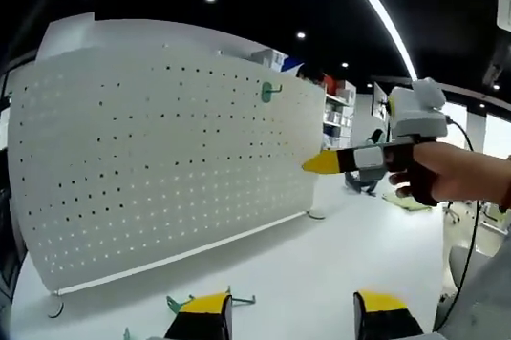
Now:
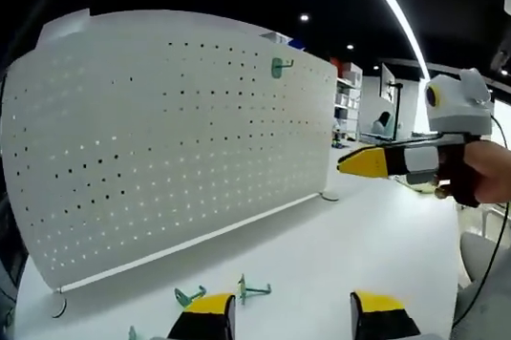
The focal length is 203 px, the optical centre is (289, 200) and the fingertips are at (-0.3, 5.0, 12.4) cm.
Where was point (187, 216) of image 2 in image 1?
[179, 230]
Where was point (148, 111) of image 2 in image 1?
[144, 131]
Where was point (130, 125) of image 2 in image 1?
[127, 144]
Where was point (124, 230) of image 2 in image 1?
[121, 240]
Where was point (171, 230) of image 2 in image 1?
[164, 243]
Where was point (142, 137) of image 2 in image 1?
[139, 155]
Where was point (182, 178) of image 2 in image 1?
[176, 194]
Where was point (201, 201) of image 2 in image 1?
[192, 216]
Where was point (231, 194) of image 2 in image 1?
[221, 211]
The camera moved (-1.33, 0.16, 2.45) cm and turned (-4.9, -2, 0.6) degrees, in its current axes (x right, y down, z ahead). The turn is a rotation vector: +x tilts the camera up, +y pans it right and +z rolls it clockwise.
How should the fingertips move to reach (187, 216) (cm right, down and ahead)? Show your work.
In image 1: (179, 230)
Lens distortion: too large to triangulate
Depth ≈ 30.9 cm
Right of the camera ≈ -17.1 cm
Down from the camera ≈ 2.7 cm
From the fingertips = (right, down, depth) - fingertips = (-17.1, 2.7, 30.9) - (-0.3, 5.0, 12.4) = (-16.8, -2.3, 18.5) cm
Would closing now pinch that exact spot? no
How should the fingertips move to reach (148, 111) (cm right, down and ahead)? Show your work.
In image 1: (144, 131)
Lens distortion: too large to triangulate
Depth ≈ 20.5 cm
Right of the camera ≈ -19.1 cm
Down from the camera ≈ -12.1 cm
From the fingertips = (right, down, depth) - fingertips = (-19.1, -12.1, 20.5) - (-0.3, 5.0, 12.4) = (-18.8, -17.1, 8.1) cm
Would closing now pinch that exact spot? no
